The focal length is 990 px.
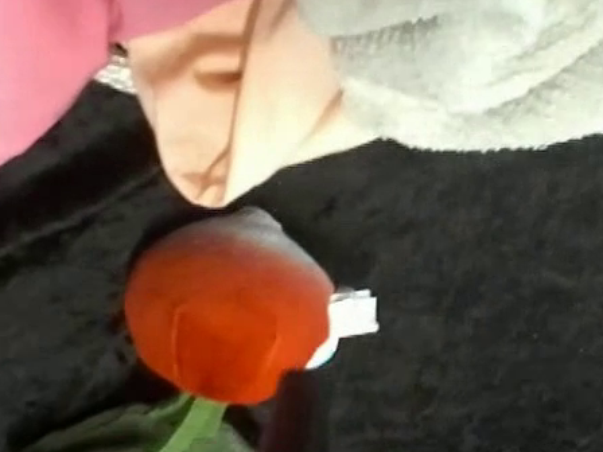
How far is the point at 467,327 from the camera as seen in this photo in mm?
497

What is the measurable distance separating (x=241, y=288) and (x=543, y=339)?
206mm

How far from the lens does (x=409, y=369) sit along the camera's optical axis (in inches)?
19.83

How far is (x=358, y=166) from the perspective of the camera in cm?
42.9

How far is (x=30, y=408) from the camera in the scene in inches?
18.04

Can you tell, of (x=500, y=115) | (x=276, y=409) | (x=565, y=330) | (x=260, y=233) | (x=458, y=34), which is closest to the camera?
(x=276, y=409)

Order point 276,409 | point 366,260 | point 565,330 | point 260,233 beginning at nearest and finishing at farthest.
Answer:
1. point 276,409
2. point 260,233
3. point 366,260
4. point 565,330

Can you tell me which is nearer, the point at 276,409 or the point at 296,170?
the point at 276,409

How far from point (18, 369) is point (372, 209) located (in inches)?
6.68

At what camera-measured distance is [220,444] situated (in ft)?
1.48

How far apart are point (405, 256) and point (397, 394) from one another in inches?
3.51

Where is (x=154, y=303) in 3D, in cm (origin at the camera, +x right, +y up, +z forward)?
(-5.6, -3.0, 39.0)

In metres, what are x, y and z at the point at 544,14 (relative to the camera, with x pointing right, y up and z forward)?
(0.064, 0.056, 0.258)

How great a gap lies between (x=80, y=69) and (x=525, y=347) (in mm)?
288

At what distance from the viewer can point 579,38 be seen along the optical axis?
0.868 ft

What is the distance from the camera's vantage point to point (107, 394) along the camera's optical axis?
1.522 feet

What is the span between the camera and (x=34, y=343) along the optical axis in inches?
17.29

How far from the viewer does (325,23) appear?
254mm

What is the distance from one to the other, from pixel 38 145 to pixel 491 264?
21.7 centimetres

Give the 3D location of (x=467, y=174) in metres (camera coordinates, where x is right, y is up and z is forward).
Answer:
(0.076, 0.024, 0.444)

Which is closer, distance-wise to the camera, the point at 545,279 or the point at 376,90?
the point at 376,90

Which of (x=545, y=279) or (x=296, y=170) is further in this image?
(x=545, y=279)

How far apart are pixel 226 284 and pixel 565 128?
14.8 cm
